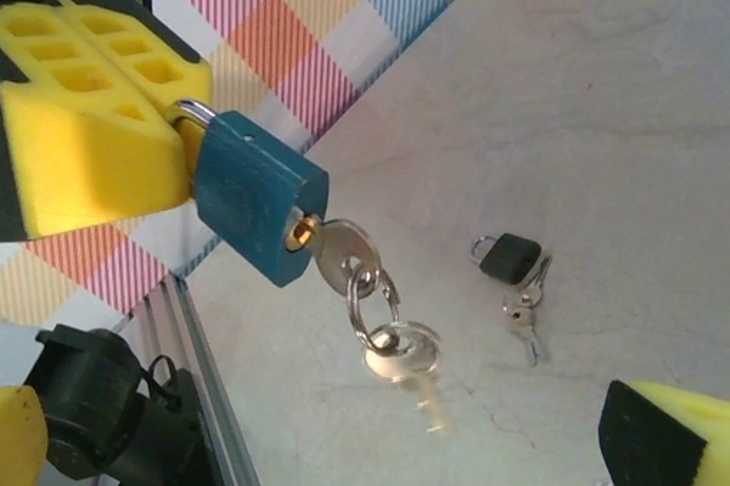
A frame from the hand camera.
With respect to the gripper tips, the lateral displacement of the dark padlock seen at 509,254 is 0.13m to the right.
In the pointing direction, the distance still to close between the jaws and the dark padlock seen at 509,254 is 0.25m.
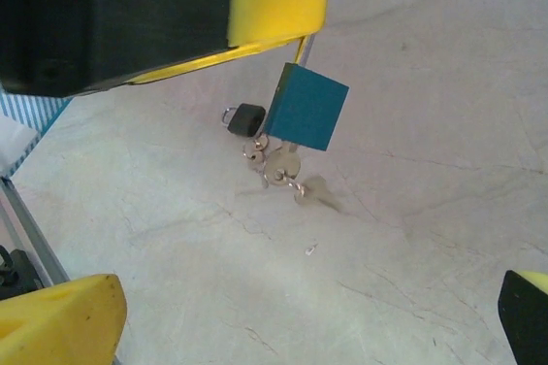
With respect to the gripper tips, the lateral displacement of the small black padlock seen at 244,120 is 0.06m to the left.
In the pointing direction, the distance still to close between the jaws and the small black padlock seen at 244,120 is 0.27m.
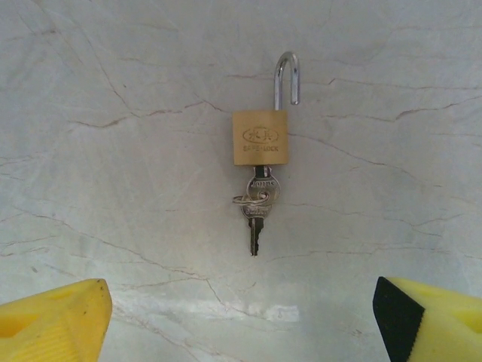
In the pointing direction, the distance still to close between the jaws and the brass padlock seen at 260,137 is 0.06m.
